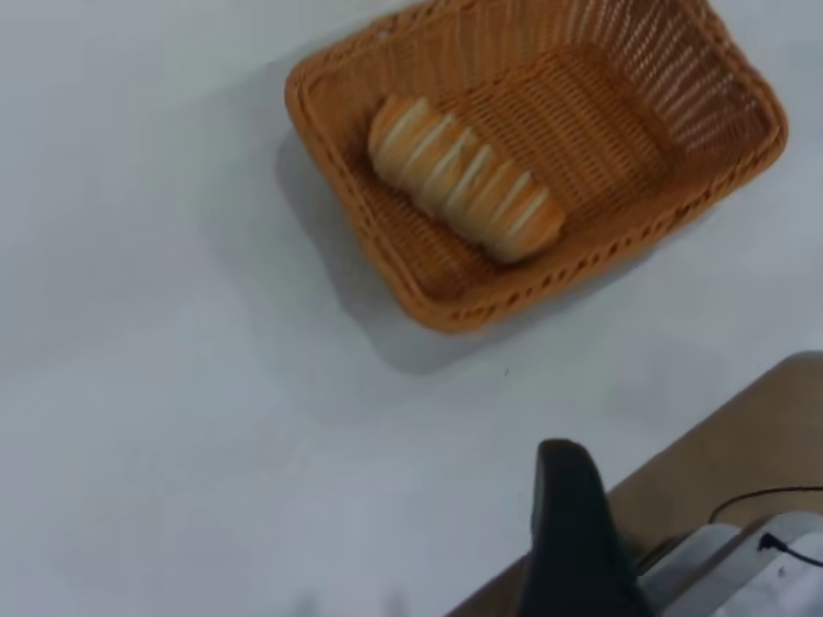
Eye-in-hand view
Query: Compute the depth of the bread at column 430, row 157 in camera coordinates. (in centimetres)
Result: about 47.3 cm
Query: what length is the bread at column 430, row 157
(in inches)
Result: about 5.3 in
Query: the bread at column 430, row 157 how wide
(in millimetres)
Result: about 56 mm
